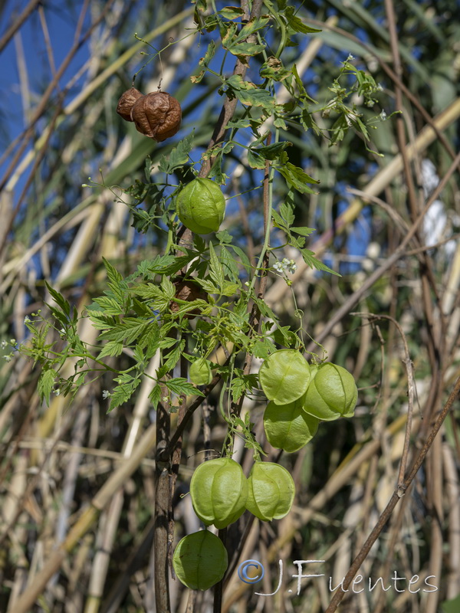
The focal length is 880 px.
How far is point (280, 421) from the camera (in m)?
0.42
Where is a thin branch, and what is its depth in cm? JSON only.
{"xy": [409, 388], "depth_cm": 49.3}
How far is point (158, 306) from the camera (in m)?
0.41
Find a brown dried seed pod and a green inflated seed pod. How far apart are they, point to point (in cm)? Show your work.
Brown dried seed pod: pixel (157, 116), depth ≈ 45.2 cm
Green inflated seed pod: pixel (218, 492), depth ≈ 39.8 cm
Difference across the image ≈ 18.5 cm
Depth difference = 45.2 − 39.8 = 5.4 cm
Distance = √(difference across the image² + depth difference²) = √(18.5² + 5.4²) = 19.3 cm
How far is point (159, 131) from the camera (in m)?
0.46
